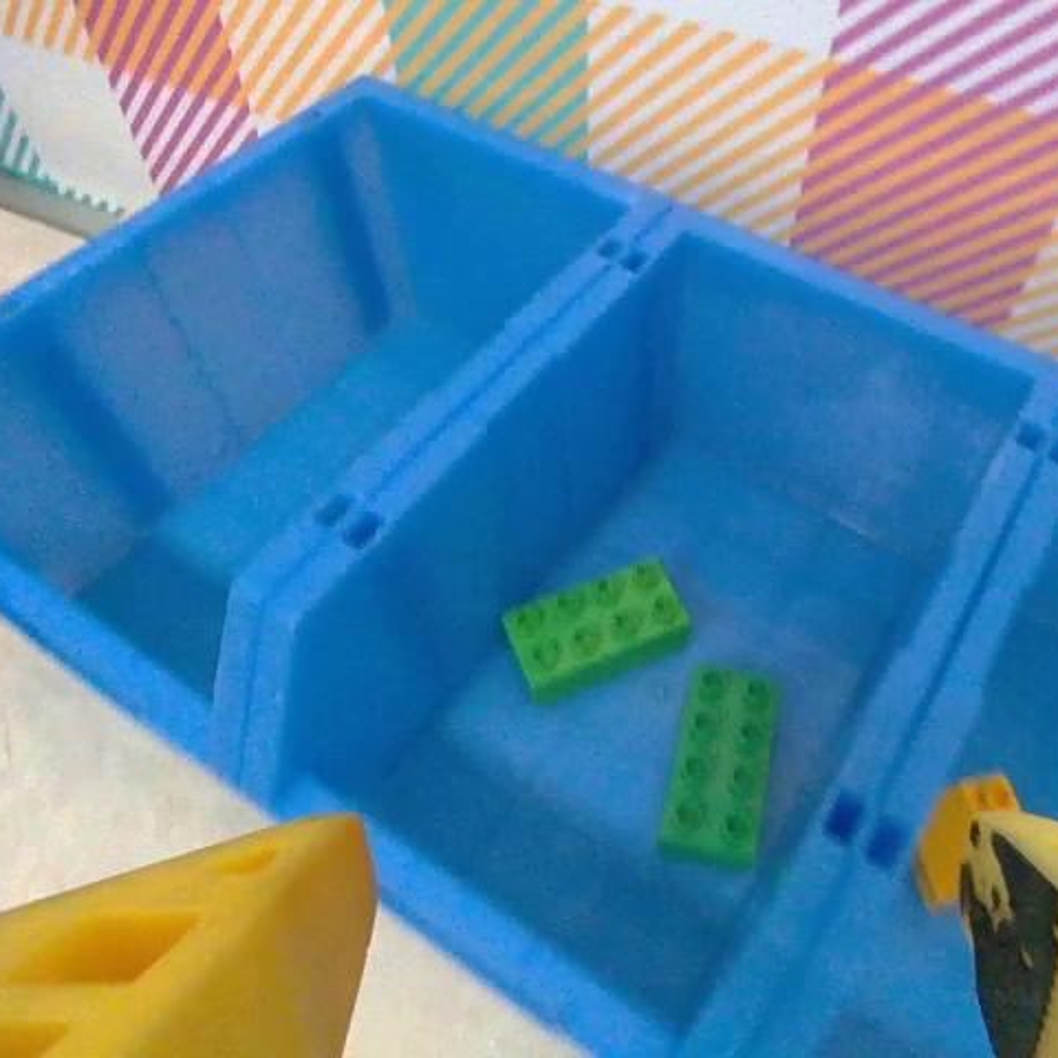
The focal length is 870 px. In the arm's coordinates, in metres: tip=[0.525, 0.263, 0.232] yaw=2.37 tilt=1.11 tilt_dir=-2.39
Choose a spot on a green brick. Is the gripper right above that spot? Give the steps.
Green brick: at (578, 638)
Where the gripper would land: (620, 1044)
Error right in the picture ≈ -0.017 m
Error up in the picture ≈ 0.132 m
Picture right, in the arm's axes = (cos(yaw), sin(yaw)) = (cos(2.37), sin(2.37)) = (-0.717, 0.697)
Picture up, in the arm's axes = (-sin(yaw), cos(yaw)) = (-0.697, -0.717)
Move = error right · picture right + error up · picture up = -0.017 · (-0.717, 0.697) + 0.132 · (-0.697, -0.717) = (-0.080, -0.106) m
Target = tip + move = (0.525, 0.263) + (-0.080, -0.106) = (0.445, 0.157) m
Distance to move = √((-0.080)² + (-0.106)²) = 0.133 m
Lined up (within 0.02 m)? 0.133 ≥ 0.02, so no
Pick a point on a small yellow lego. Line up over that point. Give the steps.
Small yellow lego: at (975, 794)
Where the gripper would land: (620, 1044)
Error right in the picture ≈ 0.115 m
Error up in the picture ≈ 0.073 m
Picture right, in the arm's axes = (cos(yaw), sin(yaw)) = (cos(2.37), sin(2.37)) = (-0.717, 0.697)
Picture up, in the arm's axes = (-sin(yaw), cos(yaw)) = (-0.697, -0.717)
Move = error right · picture right + error up · picture up = 0.115 · (-0.717, 0.697) + 0.073 · (-0.697, -0.717) = (-0.133, 0.028) m
Target = tip + move = (0.525, 0.263) + (-0.133, 0.028) = (0.392, 0.291) m
Distance to move = √((-0.133)² + 0.028²) = 0.136 m
Lined up before moving (within 0.02 m)? 0.136 ≥ 0.02, so no
